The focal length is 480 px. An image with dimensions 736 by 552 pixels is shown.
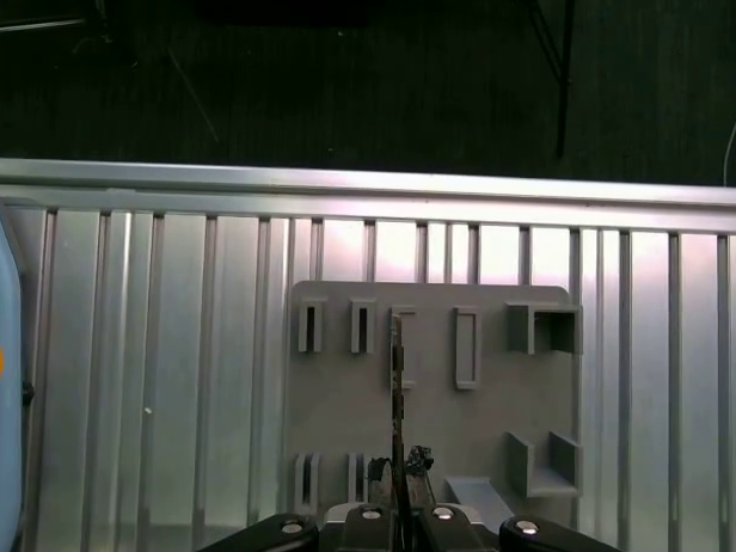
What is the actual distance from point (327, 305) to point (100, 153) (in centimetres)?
103.5

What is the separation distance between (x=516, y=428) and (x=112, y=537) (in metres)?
0.304

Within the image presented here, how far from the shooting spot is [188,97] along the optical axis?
1.132 m

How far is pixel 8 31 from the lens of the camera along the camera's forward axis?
1111 mm

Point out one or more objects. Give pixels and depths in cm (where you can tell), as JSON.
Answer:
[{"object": "ram", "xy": [397, 381]}, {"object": "grey fixture plate", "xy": [431, 406], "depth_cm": 34.4}]

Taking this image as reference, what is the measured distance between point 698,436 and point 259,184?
1.256 ft

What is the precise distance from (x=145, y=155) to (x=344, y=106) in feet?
1.612

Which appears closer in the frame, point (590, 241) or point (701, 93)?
point (590, 241)

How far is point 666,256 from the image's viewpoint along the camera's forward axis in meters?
0.365

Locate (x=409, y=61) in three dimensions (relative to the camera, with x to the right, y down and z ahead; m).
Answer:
(0.101, -0.525, 1.159)

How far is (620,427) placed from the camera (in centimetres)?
35.5

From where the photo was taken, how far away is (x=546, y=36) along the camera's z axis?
3.633 feet

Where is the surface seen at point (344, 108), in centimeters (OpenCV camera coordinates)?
(-5.6, -40.5, 114.4)

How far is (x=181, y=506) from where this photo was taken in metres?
0.339

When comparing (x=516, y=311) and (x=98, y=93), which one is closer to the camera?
(x=516, y=311)

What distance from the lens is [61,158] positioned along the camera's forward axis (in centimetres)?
111.9

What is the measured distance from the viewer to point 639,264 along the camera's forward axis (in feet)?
1.195
